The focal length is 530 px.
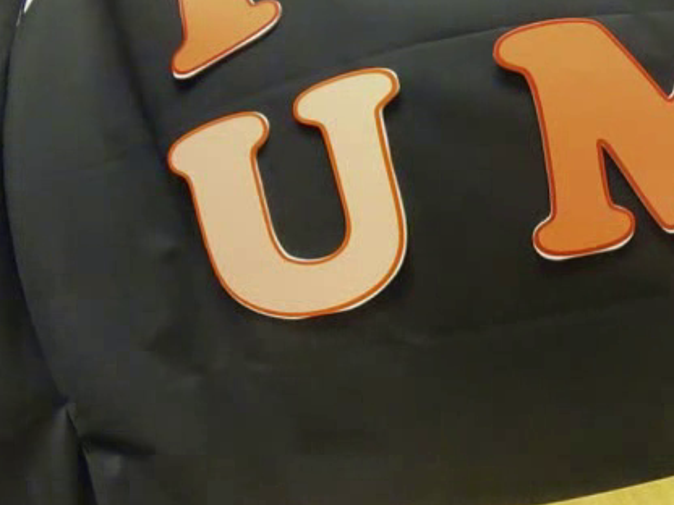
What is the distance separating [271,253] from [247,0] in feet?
1.261

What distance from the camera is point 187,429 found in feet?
2.207

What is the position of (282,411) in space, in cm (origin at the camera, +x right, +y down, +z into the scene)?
(-8.2, 23.4, 66.6)

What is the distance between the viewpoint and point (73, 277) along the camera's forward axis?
65.8 cm

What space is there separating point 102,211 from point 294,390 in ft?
1.264

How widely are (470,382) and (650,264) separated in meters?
0.262

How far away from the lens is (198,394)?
26.96 inches

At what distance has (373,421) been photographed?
2.049 feet

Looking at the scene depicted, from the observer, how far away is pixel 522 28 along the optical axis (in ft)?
1.649

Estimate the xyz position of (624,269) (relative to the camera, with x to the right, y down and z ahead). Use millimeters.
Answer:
(307, 15, 496)

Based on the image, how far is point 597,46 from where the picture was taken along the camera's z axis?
0.477 m

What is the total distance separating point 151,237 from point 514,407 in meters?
0.537

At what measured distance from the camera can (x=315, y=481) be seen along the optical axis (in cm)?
67.0

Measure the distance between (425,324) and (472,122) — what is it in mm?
264

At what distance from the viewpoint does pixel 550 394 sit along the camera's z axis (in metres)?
0.545

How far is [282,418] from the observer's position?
66.8 cm

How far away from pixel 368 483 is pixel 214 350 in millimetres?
291

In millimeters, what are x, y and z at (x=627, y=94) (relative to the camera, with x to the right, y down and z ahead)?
(292, -206, 471)
